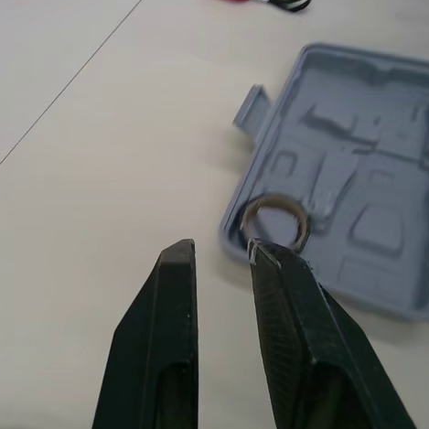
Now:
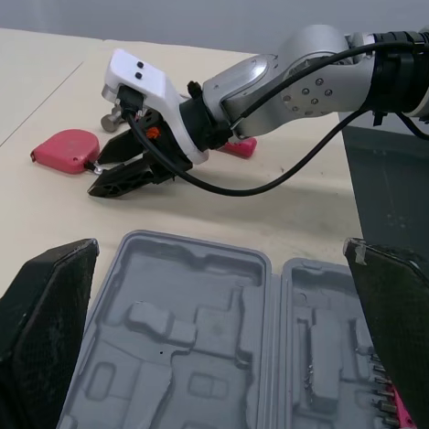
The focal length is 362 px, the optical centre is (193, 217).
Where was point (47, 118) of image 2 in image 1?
out of view
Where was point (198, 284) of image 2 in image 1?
[377, 98]
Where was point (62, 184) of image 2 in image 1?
[226, 11]
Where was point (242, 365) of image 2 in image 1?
out of view
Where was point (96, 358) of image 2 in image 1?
[279, 146]
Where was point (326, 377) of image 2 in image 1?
out of view
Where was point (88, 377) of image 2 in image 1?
[272, 160]
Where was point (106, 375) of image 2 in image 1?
[288, 161]
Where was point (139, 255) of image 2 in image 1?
[313, 71]
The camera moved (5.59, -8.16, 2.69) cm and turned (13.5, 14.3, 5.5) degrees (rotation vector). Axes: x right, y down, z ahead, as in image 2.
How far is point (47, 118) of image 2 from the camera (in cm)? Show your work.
Same point in image 1: out of view, so can't triangulate
Depth by eye: about 45.2 cm
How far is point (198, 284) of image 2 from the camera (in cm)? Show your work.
Same point in image 1: (377, 98)
Lens distortion: small
With the camera's turn undone = (377, 98) rotated by (-13.5, -14.3, -5.5) degrees = (262, 183)
Shift in y = 183 - 284 = -101 px
Pixels from centre = 183 - 217 = -34 px
Depth = (focal length * move down - pixels from centre * move ahead) / shift = (362 * (-8.16) - (-34) * 2.69) / (-101) = (-2953.92 - (-91.46)) / (-101) = -2862.46 / (-101) = 28.3 cm
